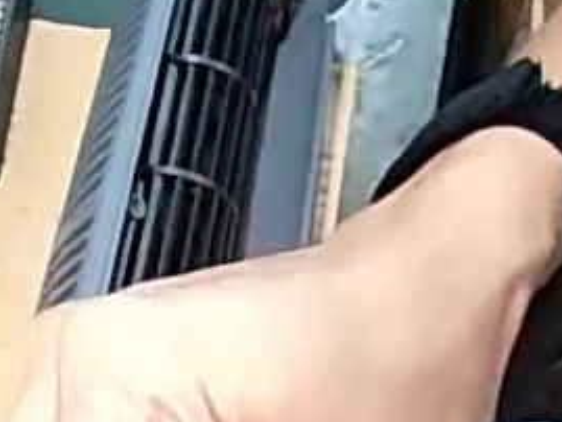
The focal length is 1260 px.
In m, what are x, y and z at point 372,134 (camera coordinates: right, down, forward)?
(0.033, -0.028, 0.457)

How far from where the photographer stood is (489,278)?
24.7 centimetres

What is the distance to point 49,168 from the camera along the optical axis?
44.0cm

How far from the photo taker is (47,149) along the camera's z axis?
1.458 ft

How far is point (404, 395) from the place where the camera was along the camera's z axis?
22.4cm

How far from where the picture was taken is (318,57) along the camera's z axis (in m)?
0.470

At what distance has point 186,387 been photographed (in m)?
0.211

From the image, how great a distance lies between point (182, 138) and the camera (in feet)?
1.263

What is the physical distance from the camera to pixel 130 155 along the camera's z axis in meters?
0.358

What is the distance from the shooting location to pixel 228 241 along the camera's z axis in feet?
1.250

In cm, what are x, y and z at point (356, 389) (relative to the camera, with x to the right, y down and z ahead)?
(1.3, 3.1, 22.1)

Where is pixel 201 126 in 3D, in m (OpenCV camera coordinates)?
(-0.025, -0.026, 0.389)
